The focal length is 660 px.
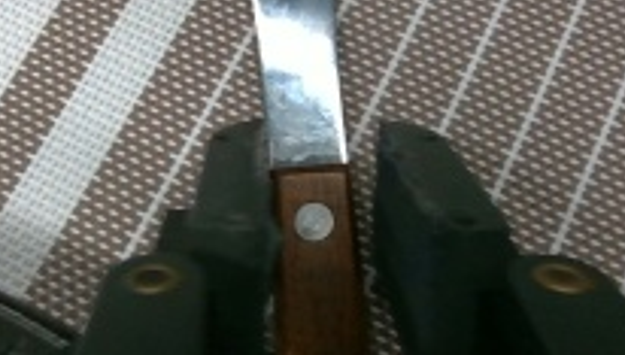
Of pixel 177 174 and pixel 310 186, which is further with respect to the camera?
pixel 177 174

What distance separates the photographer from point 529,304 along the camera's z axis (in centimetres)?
6.5

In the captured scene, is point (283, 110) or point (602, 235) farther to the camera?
point (602, 235)

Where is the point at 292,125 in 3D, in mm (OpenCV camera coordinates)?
(-3, -7, 94)

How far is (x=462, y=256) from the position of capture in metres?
0.072

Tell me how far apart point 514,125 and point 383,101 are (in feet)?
0.075

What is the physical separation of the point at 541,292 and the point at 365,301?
2.7 cm

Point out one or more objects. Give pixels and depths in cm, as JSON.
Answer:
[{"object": "striped placemat", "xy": [611, 1], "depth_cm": 12.3}, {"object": "knife", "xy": [298, 62], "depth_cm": 9.7}]

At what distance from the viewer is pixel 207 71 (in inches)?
4.59

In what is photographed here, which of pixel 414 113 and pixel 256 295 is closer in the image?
pixel 256 295

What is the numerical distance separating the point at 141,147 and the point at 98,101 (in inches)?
0.46

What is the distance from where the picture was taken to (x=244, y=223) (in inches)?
2.91

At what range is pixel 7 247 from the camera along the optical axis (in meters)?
0.109

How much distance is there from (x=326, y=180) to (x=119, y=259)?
0.041 m

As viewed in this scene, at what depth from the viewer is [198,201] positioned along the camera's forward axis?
7.8 cm

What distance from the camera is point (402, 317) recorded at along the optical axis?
0.081 m

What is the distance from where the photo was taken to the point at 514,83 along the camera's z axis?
0.390ft

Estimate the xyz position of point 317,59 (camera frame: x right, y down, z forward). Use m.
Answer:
(0.001, -0.018, 0.098)
